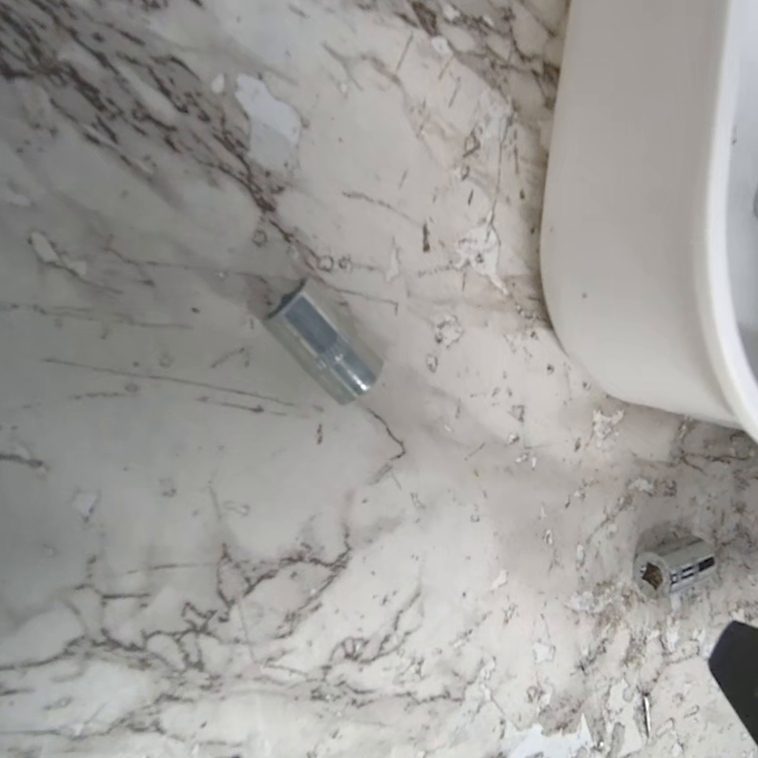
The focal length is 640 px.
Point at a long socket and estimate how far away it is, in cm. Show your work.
Pixel: (324, 341)
Edge pixels: (284, 296), (372, 387)
Size in pixels = √((372 − 284)² + (387 − 296)²) = 127 px
True size ≈ 2.6 cm
Depth = focal length × true size ÷ size in pixels = 640 × 2.6 ÷ 127 = 13.1 cm
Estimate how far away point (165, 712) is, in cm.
13.5
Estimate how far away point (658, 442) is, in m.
0.223
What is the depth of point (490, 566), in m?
0.183
